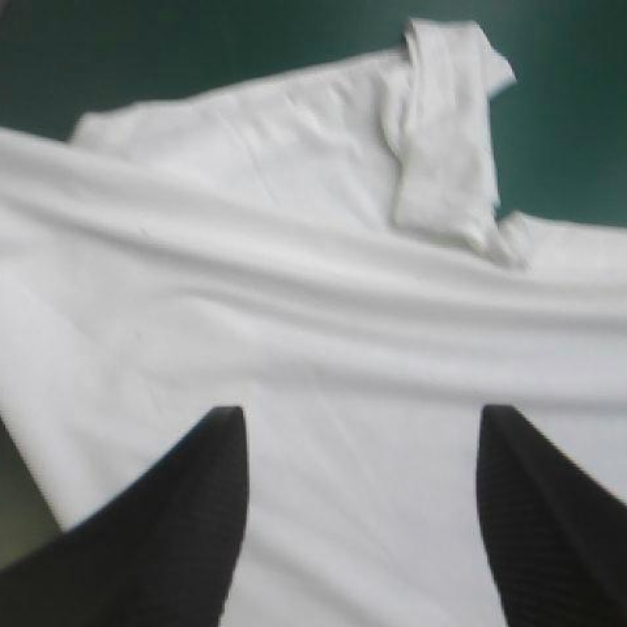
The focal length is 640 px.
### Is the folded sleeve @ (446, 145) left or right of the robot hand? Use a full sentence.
Horizontally, the folded sleeve @ (446, 145) is offset from the gripper to the right.

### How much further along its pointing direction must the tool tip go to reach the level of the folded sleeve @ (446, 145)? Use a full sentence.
In the gripper's forward direction, the gap from the tips to the folded sleeve @ (446, 145) measures 13.8 inches.

